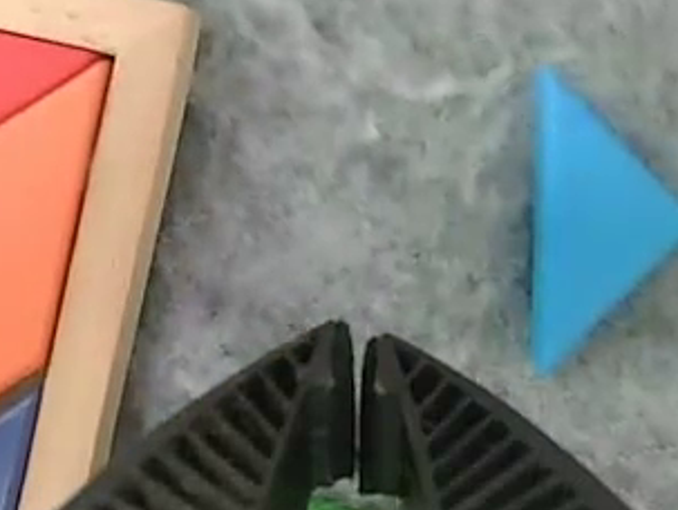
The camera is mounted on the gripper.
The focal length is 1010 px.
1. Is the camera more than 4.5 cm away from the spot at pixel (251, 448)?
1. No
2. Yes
2
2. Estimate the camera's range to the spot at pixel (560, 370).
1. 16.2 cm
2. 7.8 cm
1
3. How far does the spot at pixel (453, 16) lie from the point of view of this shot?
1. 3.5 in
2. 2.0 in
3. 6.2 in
3
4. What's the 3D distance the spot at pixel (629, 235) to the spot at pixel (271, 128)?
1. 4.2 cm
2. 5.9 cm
2
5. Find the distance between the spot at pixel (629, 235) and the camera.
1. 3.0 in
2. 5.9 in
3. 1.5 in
2
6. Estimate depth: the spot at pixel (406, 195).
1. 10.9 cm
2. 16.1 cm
2
